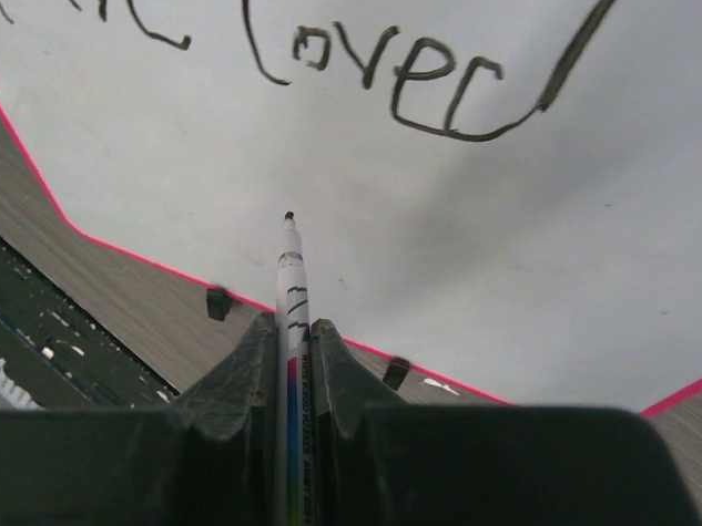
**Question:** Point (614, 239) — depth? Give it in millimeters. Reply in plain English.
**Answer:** Point (614, 239) appears at a camera distance of 197mm.

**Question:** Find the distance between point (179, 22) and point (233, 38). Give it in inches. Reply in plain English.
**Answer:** Between point (179, 22) and point (233, 38), the distance is 1.0in.

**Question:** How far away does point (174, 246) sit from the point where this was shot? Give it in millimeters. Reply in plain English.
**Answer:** Measured from the camera, point (174, 246) is 329mm away.

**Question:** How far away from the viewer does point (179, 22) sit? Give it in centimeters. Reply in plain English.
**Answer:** Relative to the camera, point (179, 22) sits at a depth of 18.9cm.

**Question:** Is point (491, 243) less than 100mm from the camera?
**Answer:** nope

